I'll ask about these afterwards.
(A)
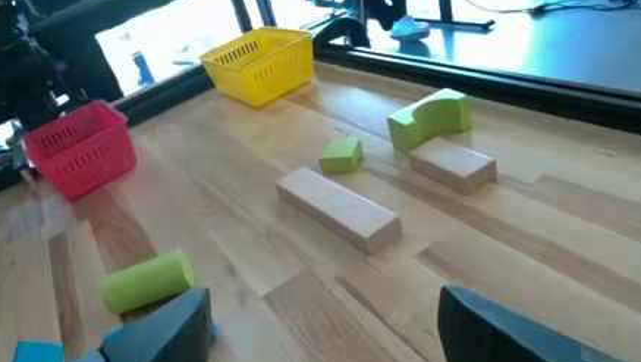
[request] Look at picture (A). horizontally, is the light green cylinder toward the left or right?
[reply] Left.
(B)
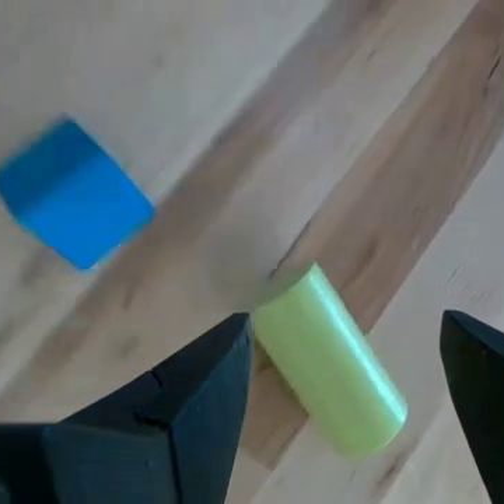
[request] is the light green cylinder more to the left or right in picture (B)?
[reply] Right.
